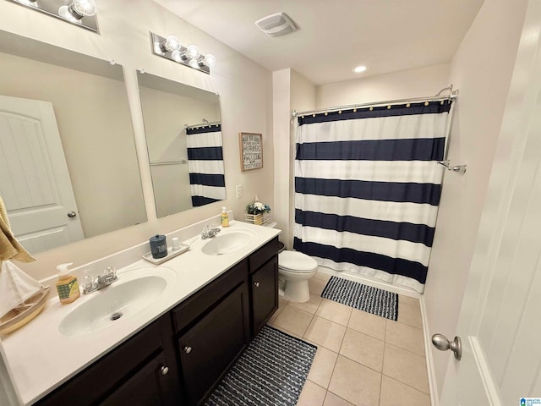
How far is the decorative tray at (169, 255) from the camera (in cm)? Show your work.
Endpoints: (145, 260), (189, 246)
Real size ≈ 29.9 cm
Size in pixels = √((189 - 145)² + (260 - 246)²) = 46 px
Focal length ≈ 210 px
Depth = focal length · real size / size in pixels = 210 · 29.9 / 46 = 136.5 cm
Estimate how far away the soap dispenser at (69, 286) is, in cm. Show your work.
Endpoints: (62, 263), (71, 303)
Real size ≈ 18.4 cm
Size in pixels = √((71 - 62)² + (303 - 263)²) = 41 px
Depth = focal length · real size / size in pixels = 210 · 18.4 / 41 = 94.2 cm
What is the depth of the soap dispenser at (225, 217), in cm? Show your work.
Endpoints: (224, 206), (225, 227)
Real size ≈ 18.2 cm
Size in pixels = √((225 - 224)² + (227 - 206)²) = 21 px
Depth = focal length · real size / size in pixels = 210 · 18.2 / 21 = 182.0 cm
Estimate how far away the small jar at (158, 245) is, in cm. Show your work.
Endpoints: (157, 234), (157, 259)
Real size ≈ 15.3 cm
Size in pixels = 259 - 234 = 25 px
Depth = focal length · real size / size in pixels = 210 · 15.3 / 25 = 128.5 cm
